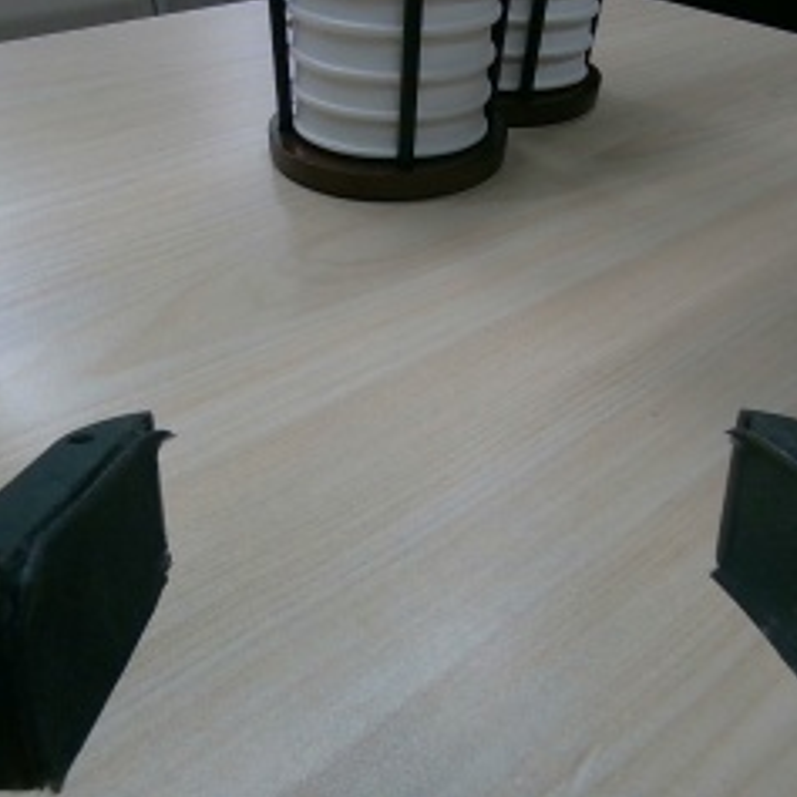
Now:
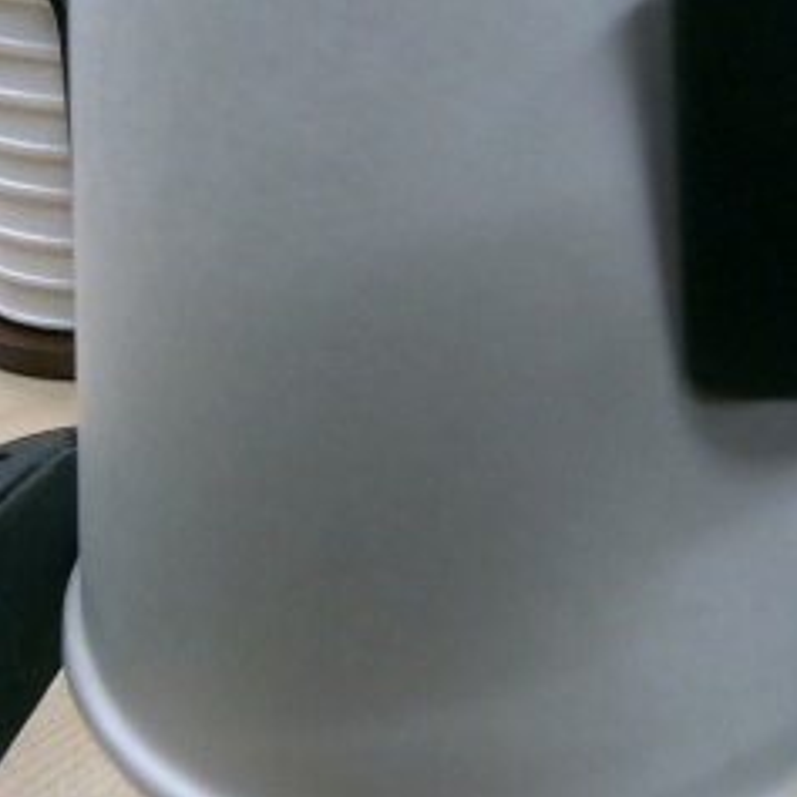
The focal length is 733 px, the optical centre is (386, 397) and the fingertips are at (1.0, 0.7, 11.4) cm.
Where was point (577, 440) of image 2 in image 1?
out of view
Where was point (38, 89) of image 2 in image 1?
out of view
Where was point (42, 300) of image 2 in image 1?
[363, 131]
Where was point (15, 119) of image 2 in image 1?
out of view
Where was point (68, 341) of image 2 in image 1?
[391, 165]
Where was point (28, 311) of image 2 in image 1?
[349, 141]
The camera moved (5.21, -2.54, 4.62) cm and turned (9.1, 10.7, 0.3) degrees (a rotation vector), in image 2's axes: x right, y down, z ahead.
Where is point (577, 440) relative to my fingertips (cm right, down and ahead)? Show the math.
Same point in image 1: out of view, so can't triangulate
Estimated depth ≈ 4.7 cm
Right of the camera = (x - centre x) × depth / focal length = (577 - 386) × 4.7 / 733 = 1.2 cm
Down from the camera = (y - centre y) × depth / focal length = (440 - 397) × 4.7 / 733 = 0.3 cm
Offset = (right, down, depth) - fingertips = (1.2, 0.3, 4.7) - (1.0, 0.7, 11.4) = (0.2, -0.4, -6.7) cm
Would the fingertips close on that exact spot? no
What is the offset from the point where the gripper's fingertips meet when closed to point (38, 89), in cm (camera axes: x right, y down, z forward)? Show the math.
Same point in image 1: out of view, so can't triangulate
Estimated depth ≈ 21.3 cm
Right of the camera ≈ -10.2 cm
Down from the camera ≈ -9.1 cm
Offset = (right, down, depth) - fingertips = (-10.2, -9.1, 21.3) - (1.0, 0.7, 11.4) = (-11.2, -9.8, 9.9) cm
Would the fingertips close on that exact spot? no
